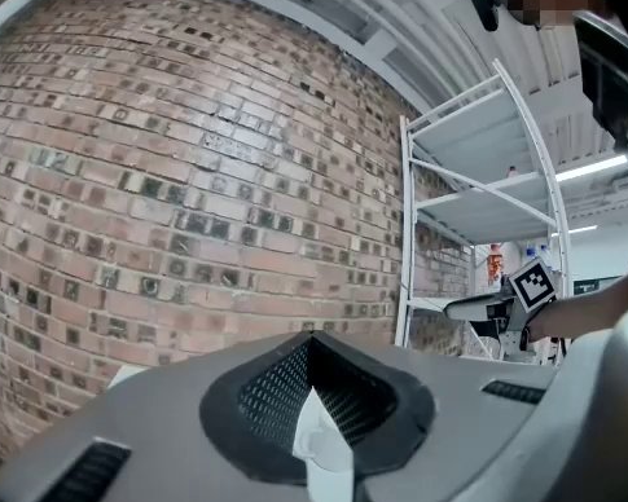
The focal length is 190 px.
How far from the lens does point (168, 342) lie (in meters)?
0.411

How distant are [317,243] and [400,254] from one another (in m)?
0.457

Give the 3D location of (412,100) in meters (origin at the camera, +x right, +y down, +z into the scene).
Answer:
(0.780, -1.158, 1.161)

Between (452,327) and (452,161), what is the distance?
3.780 feet

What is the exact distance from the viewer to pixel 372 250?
77.8 centimetres

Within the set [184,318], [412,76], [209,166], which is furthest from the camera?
[412,76]

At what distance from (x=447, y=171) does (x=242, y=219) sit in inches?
32.18

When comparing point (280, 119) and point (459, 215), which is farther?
point (459, 215)

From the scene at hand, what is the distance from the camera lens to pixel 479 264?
1475mm

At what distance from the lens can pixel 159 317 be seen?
406mm

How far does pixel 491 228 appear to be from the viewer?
3.010 ft

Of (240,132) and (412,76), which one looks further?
(412,76)

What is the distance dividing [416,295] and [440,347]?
1.711ft

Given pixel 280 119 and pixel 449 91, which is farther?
pixel 449 91

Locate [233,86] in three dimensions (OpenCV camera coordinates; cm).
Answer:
(-28.6, -57.4, 51.4)

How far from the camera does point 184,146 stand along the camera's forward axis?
0.446 m

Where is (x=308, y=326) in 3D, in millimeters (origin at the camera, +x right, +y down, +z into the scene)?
(-16, 243, 613)

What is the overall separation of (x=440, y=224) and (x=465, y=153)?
18.45 inches

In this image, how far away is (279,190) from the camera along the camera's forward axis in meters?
0.588

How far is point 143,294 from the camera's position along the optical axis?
15.31 inches

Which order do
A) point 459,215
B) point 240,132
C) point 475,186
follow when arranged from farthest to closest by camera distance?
1. point 459,215
2. point 475,186
3. point 240,132

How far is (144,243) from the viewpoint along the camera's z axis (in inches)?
15.59

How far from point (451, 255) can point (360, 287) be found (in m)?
0.936
